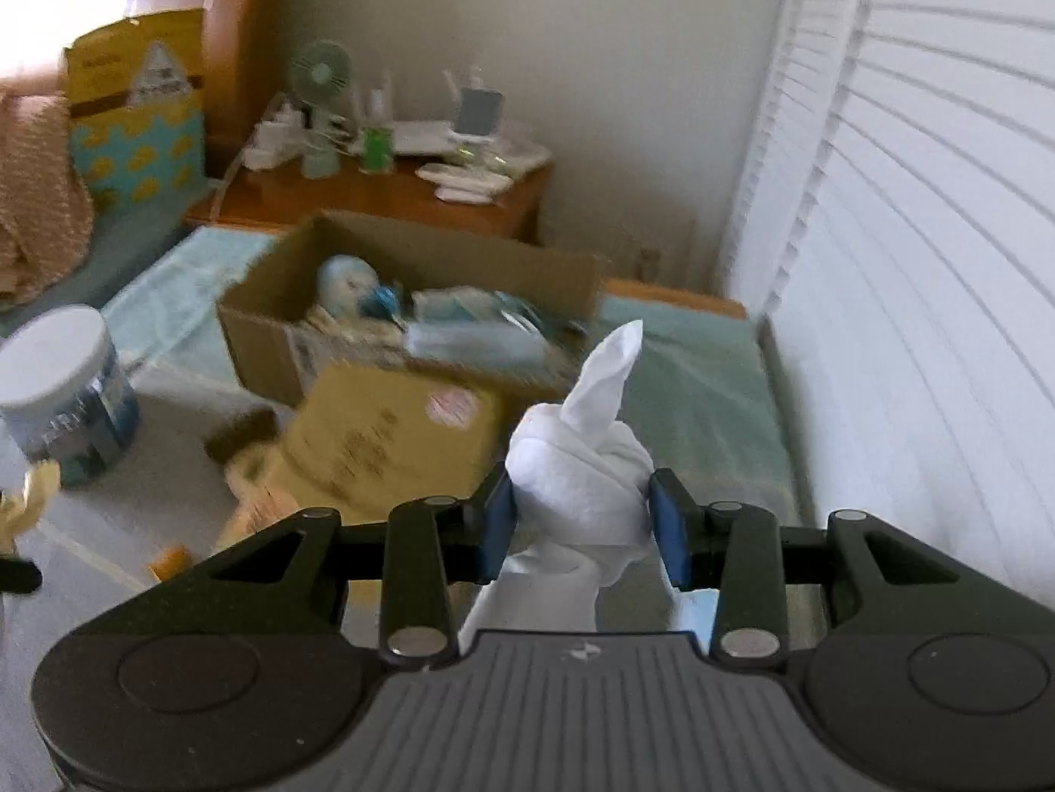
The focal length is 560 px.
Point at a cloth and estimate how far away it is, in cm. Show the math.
Position in the image: (577, 466)
Edges: (509, 473), (646, 509)
Apparent size = √((646 - 509)² + (509 - 473)²) = 142 px
Real size ≈ 3.2 cm
Distance from the camera = focal length · real size / apparent size = 560 · 3.2 / 142 = 12.6 cm
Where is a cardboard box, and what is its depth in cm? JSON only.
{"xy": [279, 357], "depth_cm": 29.3}
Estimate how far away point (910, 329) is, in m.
0.256
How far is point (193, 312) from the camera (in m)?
0.377
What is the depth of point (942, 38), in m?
0.232
